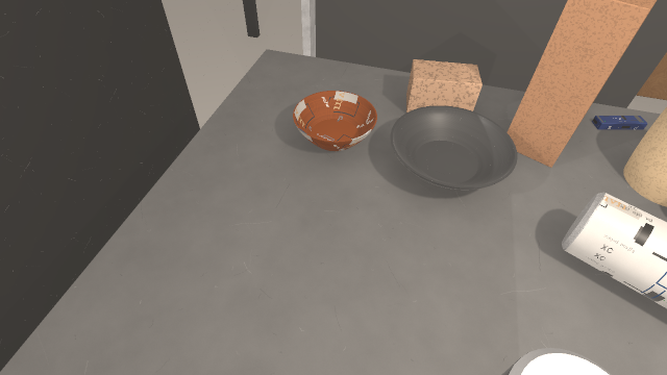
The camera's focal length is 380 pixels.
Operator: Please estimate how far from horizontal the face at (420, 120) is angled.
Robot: 44°
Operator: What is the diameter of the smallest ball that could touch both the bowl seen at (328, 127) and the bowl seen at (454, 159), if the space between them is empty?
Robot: 2 centimeters
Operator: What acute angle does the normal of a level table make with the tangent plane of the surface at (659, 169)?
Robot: 3°
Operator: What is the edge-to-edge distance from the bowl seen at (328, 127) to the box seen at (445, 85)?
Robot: 6 centimeters
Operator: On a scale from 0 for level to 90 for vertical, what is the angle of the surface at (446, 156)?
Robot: 0°
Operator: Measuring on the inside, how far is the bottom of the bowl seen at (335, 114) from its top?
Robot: 3 centimeters
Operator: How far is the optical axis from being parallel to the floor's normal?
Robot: 42°
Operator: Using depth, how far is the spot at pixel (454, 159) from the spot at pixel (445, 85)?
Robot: 10 centimeters
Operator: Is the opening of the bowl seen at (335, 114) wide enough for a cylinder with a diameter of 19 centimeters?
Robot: No
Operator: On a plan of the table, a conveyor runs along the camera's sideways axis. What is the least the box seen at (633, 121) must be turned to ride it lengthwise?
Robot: 2°
